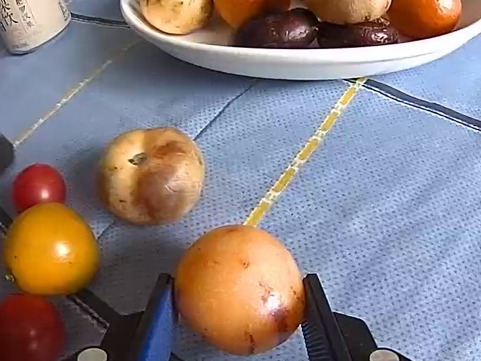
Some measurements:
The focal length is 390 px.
Prompt: After a horizontal flip of the image, would the yellow tomato located at (49, 249) sit on the right side of the round orange-tan fruit located at (241, 290)?
Response: yes

Prompt: If the arm swaps the places of the pale brown fruit located at (152, 174) and the round orange-tan fruit located at (241, 290), which way does the pale brown fruit located at (152, 174) travel in the image, right or left?
Response: right

Prompt: Where should a robot be, right or left of the yellow tomato located at (49, 249), to pull it away from the side edge of the picture it's nearest?
Response: right

Prompt: Would the test x > width / 2 evaluate to true for the pale brown fruit located at (152, 174)?
Response: no

